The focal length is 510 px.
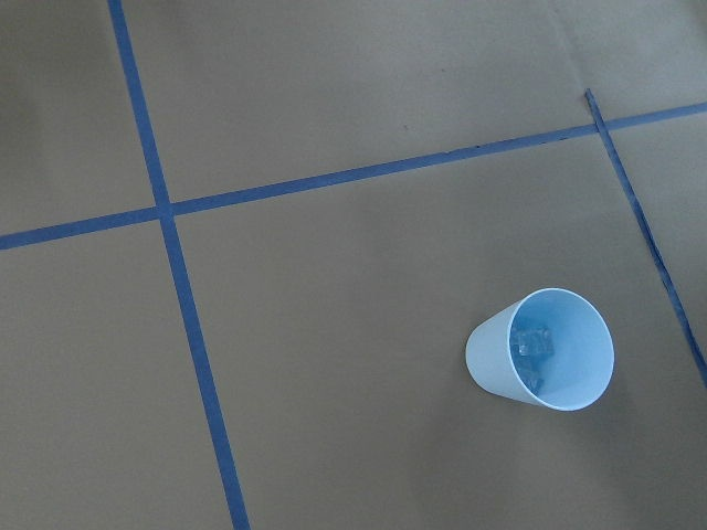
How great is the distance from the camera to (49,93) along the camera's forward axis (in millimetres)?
372

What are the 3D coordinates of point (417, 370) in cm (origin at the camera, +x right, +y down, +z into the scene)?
(4.7, 7.7, 38.5)

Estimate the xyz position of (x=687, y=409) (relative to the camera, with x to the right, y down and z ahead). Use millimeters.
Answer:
(280, 119, 429)

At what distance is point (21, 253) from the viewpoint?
34.2 cm

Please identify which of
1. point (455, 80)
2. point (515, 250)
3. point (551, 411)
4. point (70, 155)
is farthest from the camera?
point (455, 80)

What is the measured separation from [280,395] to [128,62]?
27.6cm

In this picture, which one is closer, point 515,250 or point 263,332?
point 263,332

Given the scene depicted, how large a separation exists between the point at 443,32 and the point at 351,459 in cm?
37.5

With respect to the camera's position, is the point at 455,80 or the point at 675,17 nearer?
the point at 455,80

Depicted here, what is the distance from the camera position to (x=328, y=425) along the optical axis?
36.0cm

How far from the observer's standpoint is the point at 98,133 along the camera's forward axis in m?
0.373

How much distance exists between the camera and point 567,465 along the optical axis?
1.289 ft

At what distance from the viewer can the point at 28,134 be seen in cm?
36.1

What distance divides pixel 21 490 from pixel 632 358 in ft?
1.492

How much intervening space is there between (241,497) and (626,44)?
0.546 metres

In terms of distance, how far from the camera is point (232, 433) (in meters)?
0.345

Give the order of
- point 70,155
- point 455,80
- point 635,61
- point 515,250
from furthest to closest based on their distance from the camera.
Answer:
point 635,61, point 455,80, point 515,250, point 70,155

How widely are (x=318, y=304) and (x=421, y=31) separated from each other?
0.269 meters

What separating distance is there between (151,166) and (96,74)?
0.084 m

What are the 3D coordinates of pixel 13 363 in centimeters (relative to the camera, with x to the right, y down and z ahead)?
(-21.6, 6.1, 32.5)

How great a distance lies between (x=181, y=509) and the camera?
0.327 m

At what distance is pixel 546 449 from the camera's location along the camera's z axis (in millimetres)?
392

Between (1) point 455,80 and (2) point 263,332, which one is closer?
(2) point 263,332
